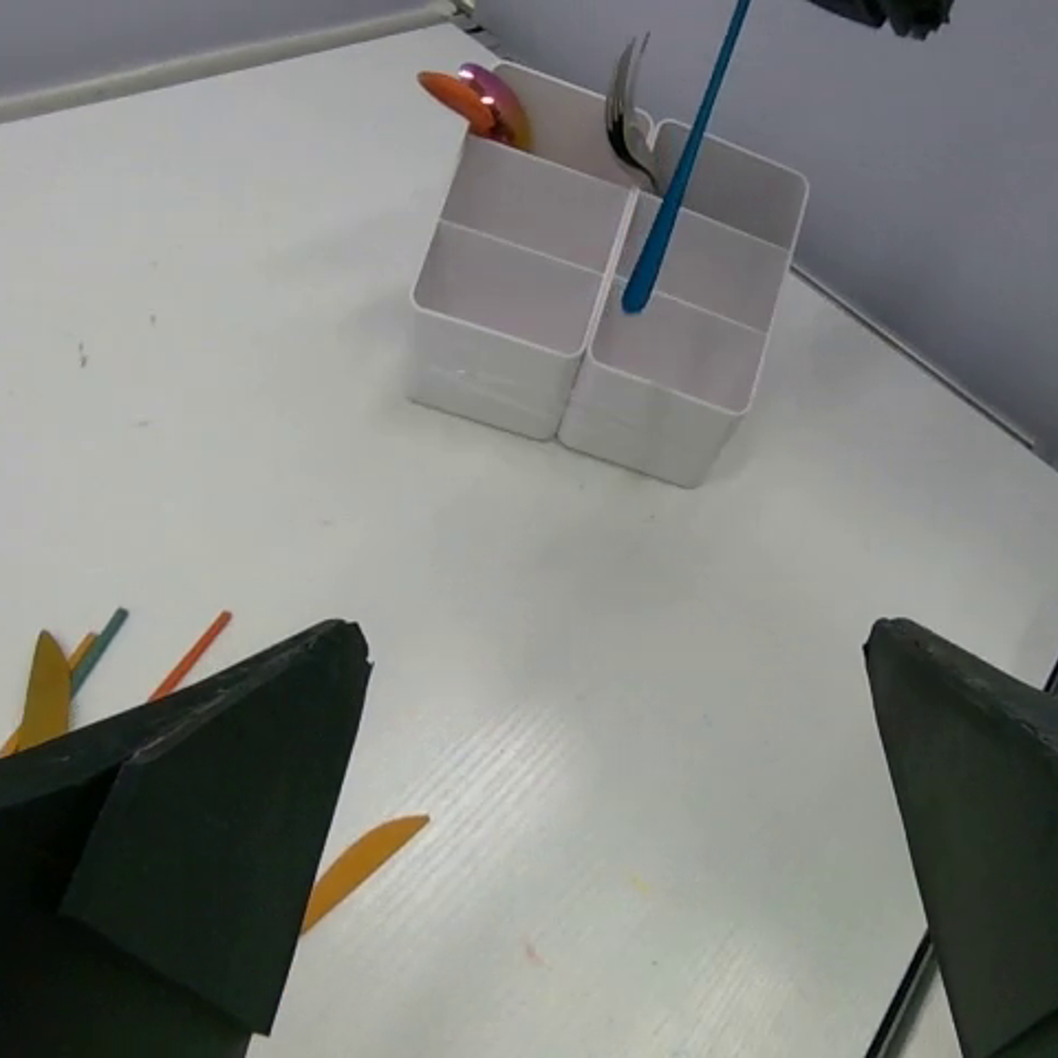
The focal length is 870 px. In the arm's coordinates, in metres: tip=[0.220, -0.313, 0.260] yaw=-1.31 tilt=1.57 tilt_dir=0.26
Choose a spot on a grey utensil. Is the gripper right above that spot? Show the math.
Grey utensil: at (633, 128)
Going straight down, the gripper lands at: (446, 966)
Offset right in the picture ≈ 0.026 m
Offset up in the picture ≈ 0.388 m
Picture right, in the arm's axes = (cos(yaw), sin(yaw)) = (cos(-1.31), sin(-1.31)) = (0.258, -0.966)
Picture up, in the arm's axes = (-sin(yaw), cos(yaw)) = (0.966, 0.258)
Move = offset right * picture right + offset up * picture up = 0.026 * (0.258, -0.966) + 0.388 * (0.966, 0.258) = (0.382, 0.075) m
Goal = tip + move = (0.220, -0.313) + (0.382, 0.075) = (0.602, -0.238) m
Length of the move = sqrt(0.382^2 + 0.075^2) = 0.389 m
Lined up (within 0.02 m)? 0.389 >= 0.02, so no
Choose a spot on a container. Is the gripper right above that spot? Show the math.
Container: at (501, 364)
Going straight down, the gripper lands at: (446, 966)
Offset right in the picture ≈ -0.018 m (as if seen from straight overhead; perspective puts the point's pixel right of the landing spot)
Offset up in the picture ≈ 0.280 m
Picture right, in the arm's axes = (cos(yaw), sin(yaw)) = (cos(-1.31), sin(-1.31)) = (0.258, -0.966)
Picture up, in the arm's axes = (-sin(yaw), cos(yaw)) = (0.966, 0.258)
Move = offset right * picture right + offset up * picture up = -0.018 * (0.258, -0.966) + 0.280 * (0.966, 0.258) = (0.266, 0.090) m
Goal = tip + move = (0.220, -0.313) + (0.266, 0.090) = (0.486, -0.223) m
Length of the move = sqrt(0.266^2 + 0.090^2) = 0.281 m
Lined up (within 0.02 m)? 0.281 >= 0.02, so no
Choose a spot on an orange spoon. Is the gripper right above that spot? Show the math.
Orange spoon: at (450, 91)
Going straight down, the gripper lands at: (446, 966)
Offset right in the picture ≈ -0.071 m
Offset up in the picture ≈ 0.377 m
Picture right, in the arm's axes = (cos(yaw), sin(yaw)) = (cos(-1.31), sin(-1.31)) = (0.258, -0.966)
Picture up, in the arm's axes = (-sin(yaw), cos(yaw)) = (0.966, 0.258)
Move = offset right * picture right + offset up * picture up = -0.071 * (0.258, -0.966) + 0.377 * (0.966, 0.258) = (0.346, 0.166) m
Goal = tip + move = (0.220, -0.313) + (0.346, 0.166) = (0.566, -0.147) m
Length of the move = sqrt(0.346^2 + 0.166^2) = 0.384 m
Lined up (within 0.02 m)? 0.384 >= 0.02, so no
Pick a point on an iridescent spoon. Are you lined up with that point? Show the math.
Iridescent spoon: at (501, 104)
Going straight down, the gripper lands at: (446, 966)
Offset right in the picture ≈ -0.045 m (as if seen from straight overhead; perspective puts the point's pixel right of the landing spot)
Offset up in the picture ≈ 0.398 m
Picture right, in the arm's axes = (cos(yaw), sin(yaw)) = (cos(-1.31), sin(-1.31)) = (0.258, -0.966)
Picture up, in the arm's axes = (-sin(yaw), cos(yaw)) = (0.966, 0.258)
Move = offset right * picture right + offset up * picture up = -0.045 * (0.258, -0.966) + 0.398 * (0.966, 0.258) = (0.373, 0.146) m
Goal = tip + move = (0.220, -0.313) + (0.373, 0.146) = (0.593, -0.167) m
Length of the move = sqrt(0.373^2 + 0.146^2) = 0.401 m
Lined up (within 0.02 m)? 0.401 >= 0.02, so no
